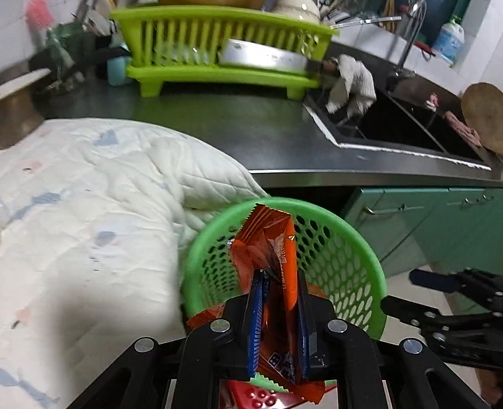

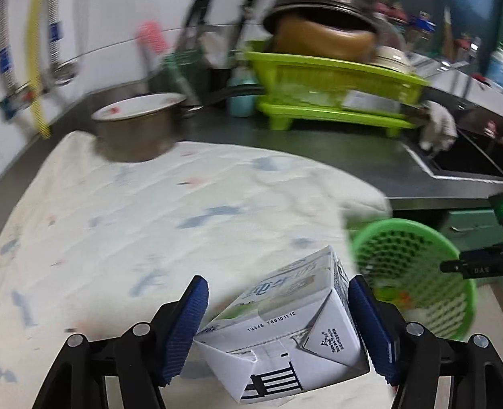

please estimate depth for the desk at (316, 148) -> 19.0 inches or so.
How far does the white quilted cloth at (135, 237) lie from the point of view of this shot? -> That's 11.9 inches.
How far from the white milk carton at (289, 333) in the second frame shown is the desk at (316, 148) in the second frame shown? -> Estimated: 17.6 inches.
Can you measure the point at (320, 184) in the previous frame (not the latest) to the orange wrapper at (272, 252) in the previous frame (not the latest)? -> It comes to 10.6 inches.
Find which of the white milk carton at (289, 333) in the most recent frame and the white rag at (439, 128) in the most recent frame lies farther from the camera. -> The white rag, it's more distant.
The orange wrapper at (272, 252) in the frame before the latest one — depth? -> 4.8 inches.
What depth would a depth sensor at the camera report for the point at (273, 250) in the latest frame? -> It's 11.3 inches away.
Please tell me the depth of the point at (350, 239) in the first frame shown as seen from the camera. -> 14.1 inches from the camera.
